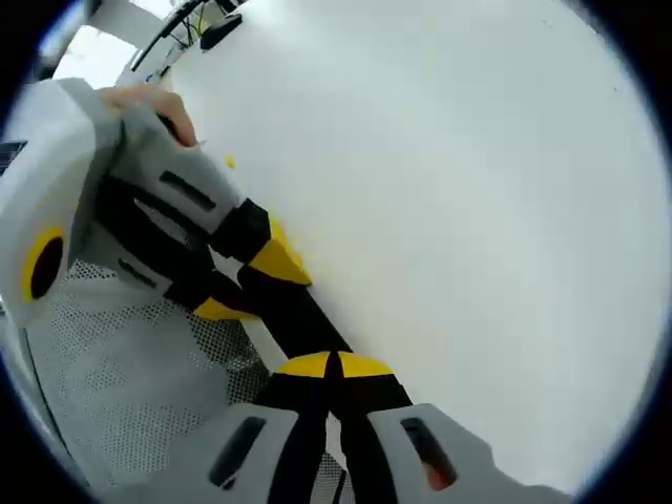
Which one is closer up, point column 358, row 260 or point column 267, row 138? -> point column 358, row 260
From where this photo was taken, how far away is point column 180, row 144? (Unit: millimeters) -> 62 mm
How far off is the table at column 473, row 210 from whoever took this picture? (Unit: millimeters) -> 116 mm
Which lies at a shorter distance from the camera: point column 251, row 334 or the remote at column 299, row 315? -> the remote at column 299, row 315
